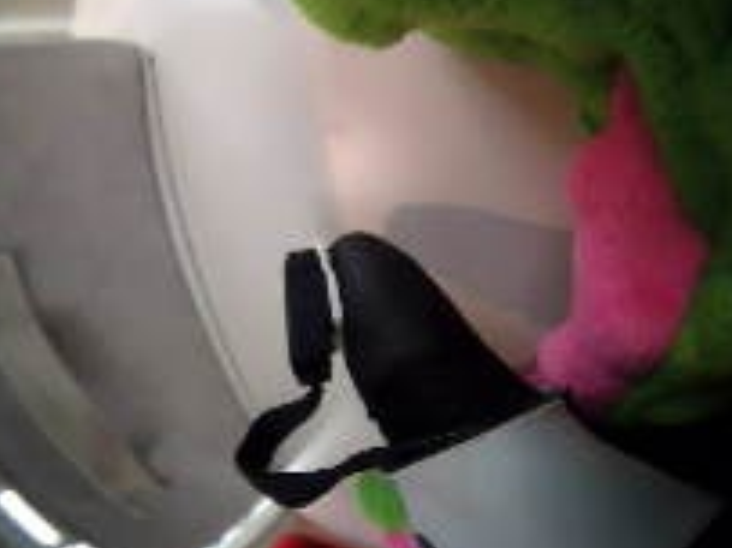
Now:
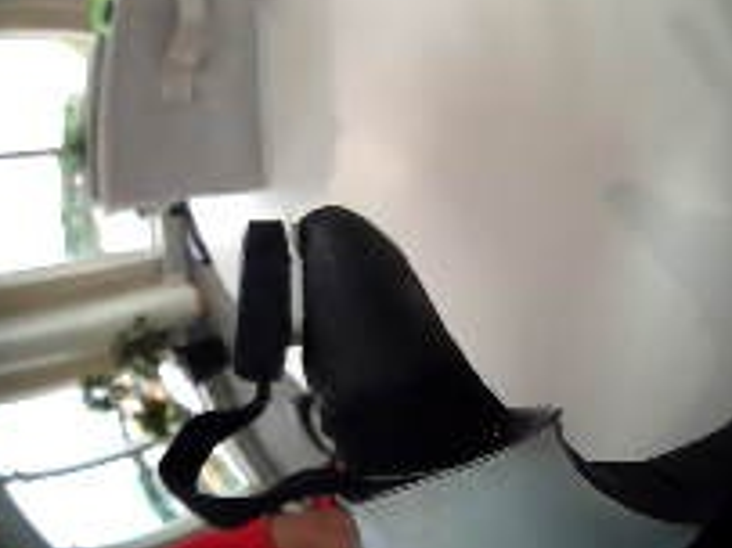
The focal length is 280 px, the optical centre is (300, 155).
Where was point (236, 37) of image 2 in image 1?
[206, 371]
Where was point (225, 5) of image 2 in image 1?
[164, 332]
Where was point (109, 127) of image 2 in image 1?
out of view
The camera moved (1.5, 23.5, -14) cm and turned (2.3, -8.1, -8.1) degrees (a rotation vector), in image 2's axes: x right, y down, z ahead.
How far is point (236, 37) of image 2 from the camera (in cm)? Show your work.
In image 1: (206, 371)
Lens distortion: too large to triangulate
Depth ≈ 26.6 cm
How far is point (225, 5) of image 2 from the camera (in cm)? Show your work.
In image 1: (164, 332)
Lens distortion: too large to triangulate
Depth ≈ 25.9 cm
